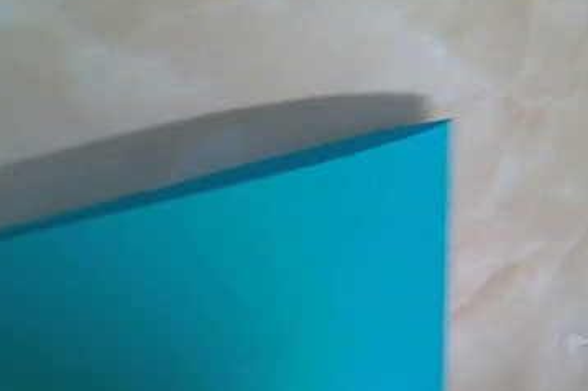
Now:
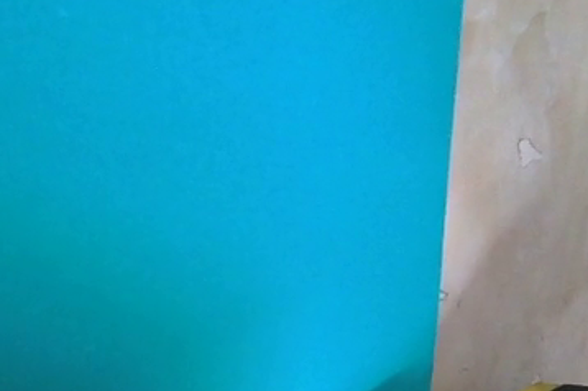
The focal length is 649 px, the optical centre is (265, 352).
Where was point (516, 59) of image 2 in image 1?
[565, 272]
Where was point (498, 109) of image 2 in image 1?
[541, 319]
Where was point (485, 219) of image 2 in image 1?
out of view
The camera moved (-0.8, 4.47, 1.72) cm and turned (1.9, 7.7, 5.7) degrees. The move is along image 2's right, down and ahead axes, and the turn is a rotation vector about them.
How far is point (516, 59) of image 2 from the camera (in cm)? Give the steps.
Match in image 1: (565, 272)
Lens distortion: small
With the camera's turn undone = (565, 272) rotated by (-1.9, -7.7, -5.7) degrees = (456, 274)
Shift in y = 274 - 59 = 215 px
Pixels from centre = 274 - 352 = -78 px
Depth = (focal length · move down - pixels from centre · move ahead) / shift = (649 · 4.47 - (-78) · 1.72) / 215 = (2901.03 - (-134.16)) / 215 = 3035.19 / 215 = 14.1 cm
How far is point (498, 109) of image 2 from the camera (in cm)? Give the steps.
Match in image 1: (541, 319)
Lens distortion: small
With the camera's turn undone = (541, 319) rotated by (-1.9, -7.7, -5.7) degrees = (439, 320)
Shift in y = 320 - 109 = 211 px
Pixels from centre = 320 - 352 = -32 px
Depth = (focal length · move down - pixels from centre · move ahead) / shift = (649 · 4.47 - (-32) · 1.72) / 211 = (2901.03 - (-55.04)) / 211 = 2956.07 / 211 = 14.0 cm
